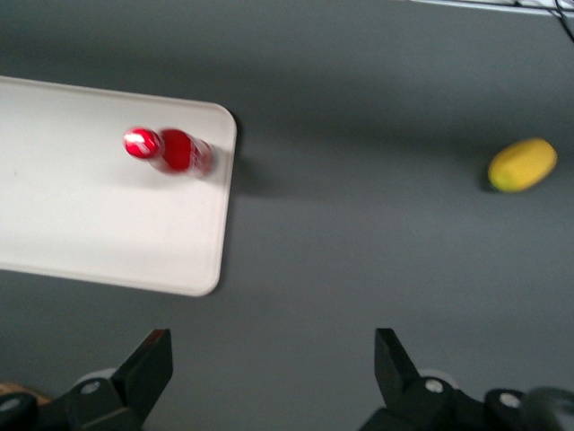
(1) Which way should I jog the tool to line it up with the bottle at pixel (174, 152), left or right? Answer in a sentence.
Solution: Compared with the jaws, the bottle at pixel (174, 152) is off to the left.
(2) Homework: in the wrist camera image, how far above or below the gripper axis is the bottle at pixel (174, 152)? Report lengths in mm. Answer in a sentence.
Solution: The vertical component of the bottle at pixel (174, 152)'s offset from the gripper axis, in the wrist image, is 92 millimeters up.
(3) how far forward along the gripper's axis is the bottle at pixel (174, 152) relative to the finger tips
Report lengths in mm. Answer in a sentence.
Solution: Along the gripper's pointing direction, the bottle at pixel (174, 152) lies ahead of the fingertips by 206 millimeters.
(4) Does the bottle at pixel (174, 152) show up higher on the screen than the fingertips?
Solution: Yes.
